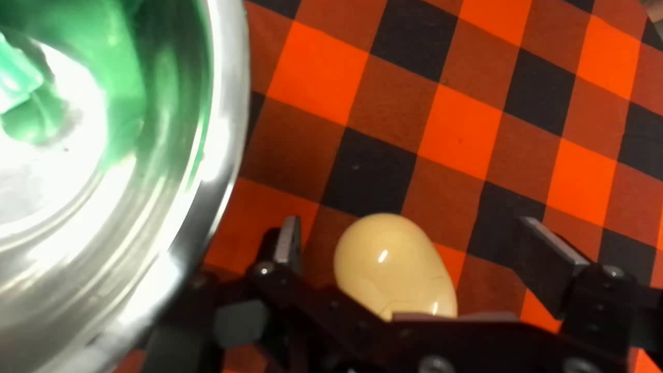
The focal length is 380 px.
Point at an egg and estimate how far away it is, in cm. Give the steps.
Pixel: (394, 263)
Endpoints: (333, 268), (445, 265)
Apparent size = √((445 - 333)² + (268 - 265)²) = 112 px
Physical size ≈ 4.7 cm
Depth = focal length · physical size / apparent size = 380 · 4.7 / 112 = 15.9 cm
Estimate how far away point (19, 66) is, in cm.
15.1
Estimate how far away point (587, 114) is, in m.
0.225
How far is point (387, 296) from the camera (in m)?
0.148
